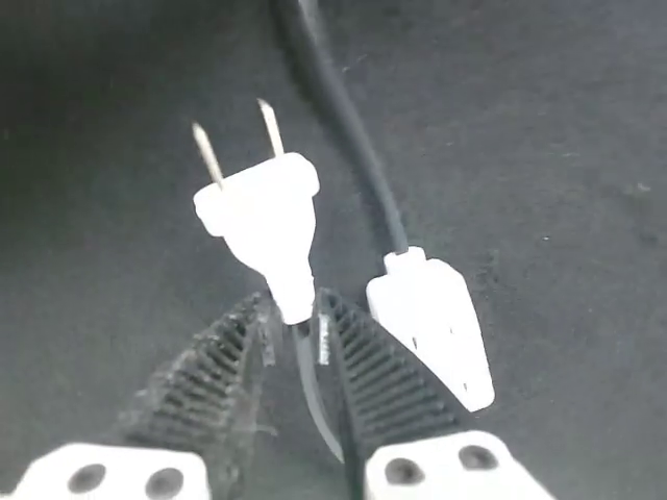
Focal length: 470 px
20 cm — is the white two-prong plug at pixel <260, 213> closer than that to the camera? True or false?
true
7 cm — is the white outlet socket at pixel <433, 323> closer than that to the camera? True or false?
false
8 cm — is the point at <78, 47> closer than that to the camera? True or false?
false
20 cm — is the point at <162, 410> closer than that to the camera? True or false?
true
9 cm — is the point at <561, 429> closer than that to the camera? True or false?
false
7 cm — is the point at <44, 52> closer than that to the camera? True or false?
false
